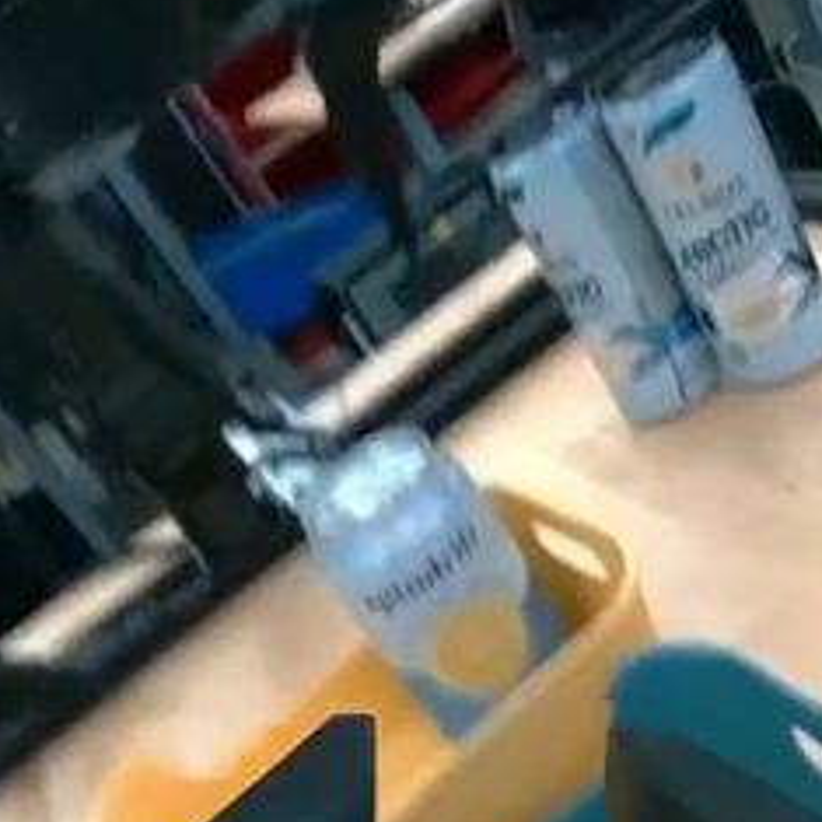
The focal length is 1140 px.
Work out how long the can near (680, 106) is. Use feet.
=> Approx. 0.5 ft
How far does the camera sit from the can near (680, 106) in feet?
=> Approx. 1.5 ft
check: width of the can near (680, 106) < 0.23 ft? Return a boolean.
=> True
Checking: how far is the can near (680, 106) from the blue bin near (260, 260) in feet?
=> Approx. 8.3 ft
